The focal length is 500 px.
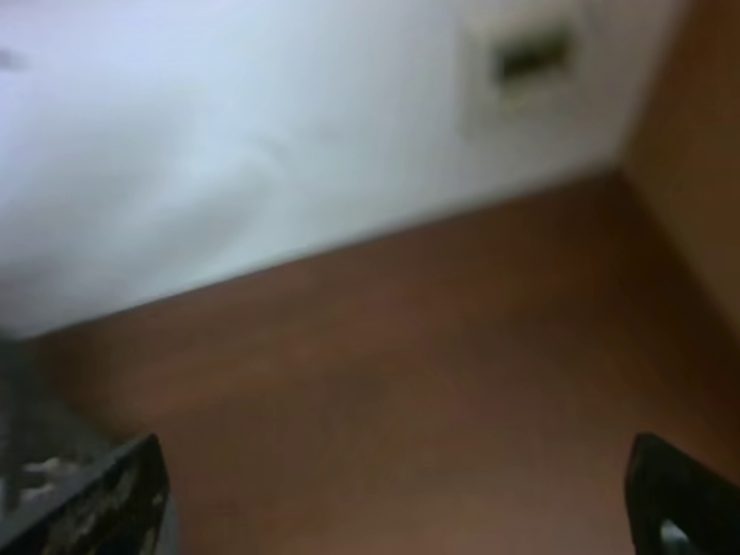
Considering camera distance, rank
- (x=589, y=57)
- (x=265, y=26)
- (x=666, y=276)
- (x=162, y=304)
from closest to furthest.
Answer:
1. (x=265, y=26)
2. (x=589, y=57)
3. (x=666, y=276)
4. (x=162, y=304)

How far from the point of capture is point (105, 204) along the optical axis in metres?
0.486

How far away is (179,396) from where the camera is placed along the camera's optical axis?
57.3cm

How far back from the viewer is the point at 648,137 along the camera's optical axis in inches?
23.67

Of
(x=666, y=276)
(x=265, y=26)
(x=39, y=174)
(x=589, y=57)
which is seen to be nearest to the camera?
(x=265, y=26)

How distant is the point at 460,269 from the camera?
2.011 ft

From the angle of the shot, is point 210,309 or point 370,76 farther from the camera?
point 210,309

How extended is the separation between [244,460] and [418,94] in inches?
16.21

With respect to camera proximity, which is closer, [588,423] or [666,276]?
[588,423]

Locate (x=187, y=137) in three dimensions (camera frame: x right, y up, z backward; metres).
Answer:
(-0.160, 0.123, -0.449)

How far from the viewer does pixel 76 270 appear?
553mm

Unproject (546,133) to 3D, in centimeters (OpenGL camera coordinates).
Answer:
(21.2, 17.3, -58.6)

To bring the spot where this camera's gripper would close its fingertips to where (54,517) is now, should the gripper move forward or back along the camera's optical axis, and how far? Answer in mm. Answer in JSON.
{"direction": "back", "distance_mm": 28}

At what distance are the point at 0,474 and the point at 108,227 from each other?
9.25 inches

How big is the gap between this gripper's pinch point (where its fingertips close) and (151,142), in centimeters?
42.7

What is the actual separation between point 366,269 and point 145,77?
32.2 centimetres

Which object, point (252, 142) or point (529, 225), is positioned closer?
point (252, 142)

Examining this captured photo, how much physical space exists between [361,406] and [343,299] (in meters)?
0.132

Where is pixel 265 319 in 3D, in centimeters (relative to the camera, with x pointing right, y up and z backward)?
(-12.3, -5.1, -60.8)

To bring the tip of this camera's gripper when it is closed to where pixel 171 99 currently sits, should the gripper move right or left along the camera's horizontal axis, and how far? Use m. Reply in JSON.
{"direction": "left", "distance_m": 0.165}

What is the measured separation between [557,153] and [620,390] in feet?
0.989

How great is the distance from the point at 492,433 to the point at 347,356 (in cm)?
17.9

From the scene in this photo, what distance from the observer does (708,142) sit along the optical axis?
1.662 feet

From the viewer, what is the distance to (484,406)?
53.1 cm

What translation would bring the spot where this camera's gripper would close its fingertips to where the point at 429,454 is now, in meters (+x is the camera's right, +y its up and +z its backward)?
(0.056, -0.148, -0.419)

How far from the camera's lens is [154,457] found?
9.1 centimetres

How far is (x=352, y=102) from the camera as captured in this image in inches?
18.35
